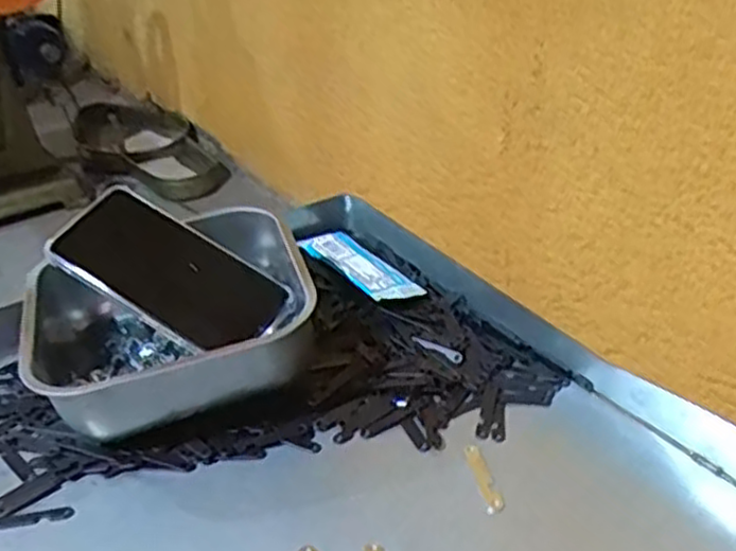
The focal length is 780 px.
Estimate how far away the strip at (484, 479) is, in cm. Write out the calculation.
Edge pixels: (470, 445), (498, 512)
Actual span: about 4.4 cm
Span in the image = sqrt((498 - 470)^2 + (512 - 445)^2) = 73 px
Distance = focal length * actual span / span in the image = 780 * 4.4 / 73 = 47.0 cm
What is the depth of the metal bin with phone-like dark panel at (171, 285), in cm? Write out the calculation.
Edge pixels: (22, 305), (316, 305)
Actual span: about 20.0 cm
Span in the image = 316 - 22 = 294 px
Distance = focal length * actual span / span in the image = 780 * 20.0 / 294 = 53.1 cm
